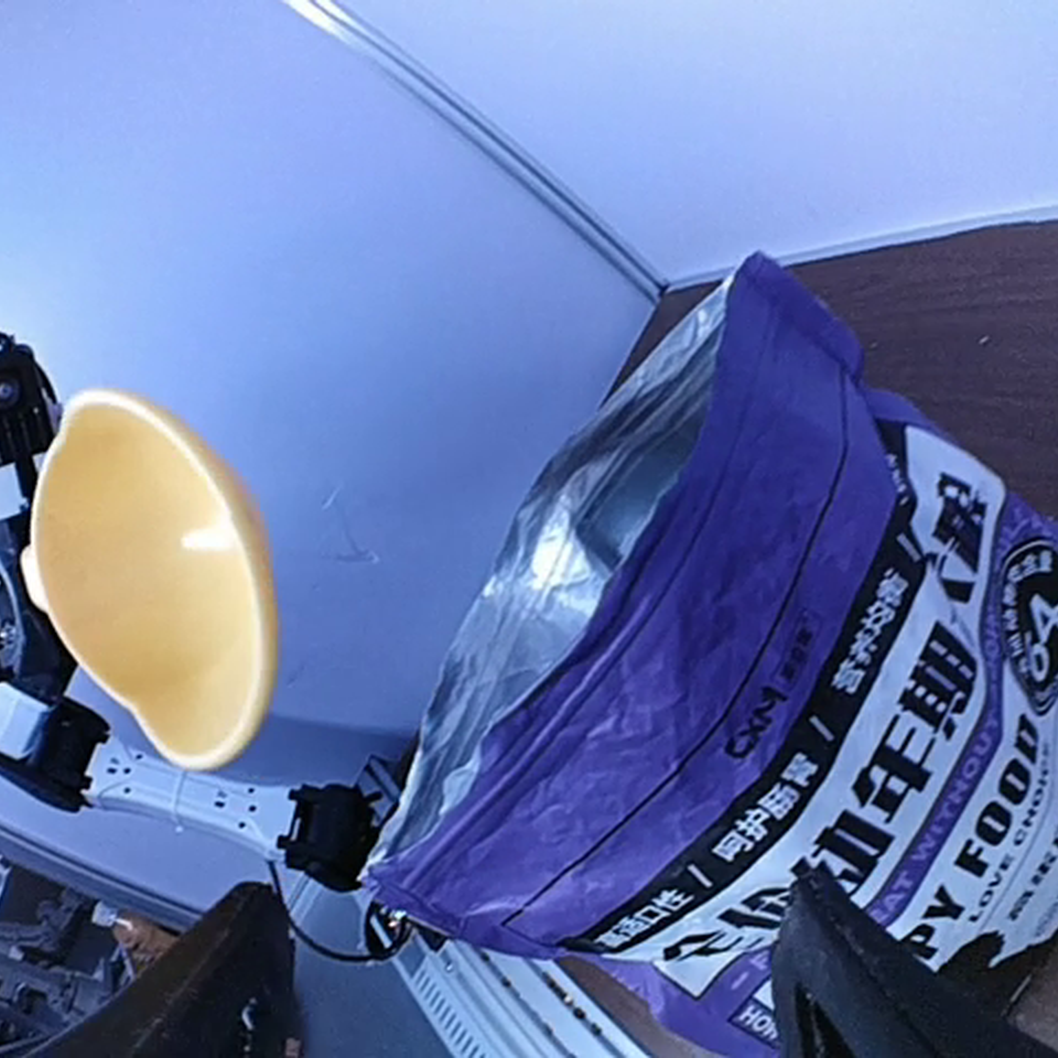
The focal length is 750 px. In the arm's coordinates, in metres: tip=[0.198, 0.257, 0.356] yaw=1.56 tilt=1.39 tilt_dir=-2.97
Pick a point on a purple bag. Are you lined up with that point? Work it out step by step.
Purple bag: pixel (847, 662)
Spot straight below the gripper: (1049, 1024)
Offset right in the picture ≈ 0.029 m (measured parallel to the ground, though from here the point appears left of the landing spot)
Offset up in the picture ≈ 0.077 m
Picture right, in the arm's axes = (cos(yaw), sin(yaw)) = (cos(1.56), sin(1.56)) = (0.011, 1.000)
Picture up, in the arm's axes = (-sin(yaw), cos(yaw)) = (-1.000, 0.011)
Move = offset right × picture right + offset up × picture up = 0.029 × (0.011, 1.000) + 0.077 × (-1.000, 0.011) = (-0.077, 0.030) m
Goal = tip + move = (0.198, 0.257) + (-0.077, 0.030) = (0.121, 0.287) m
Distance to move = √((-0.077)² + 0.030²) = 0.083 m
Lined up (within 0.02 m)? 0.083 ≥ 0.02, so no
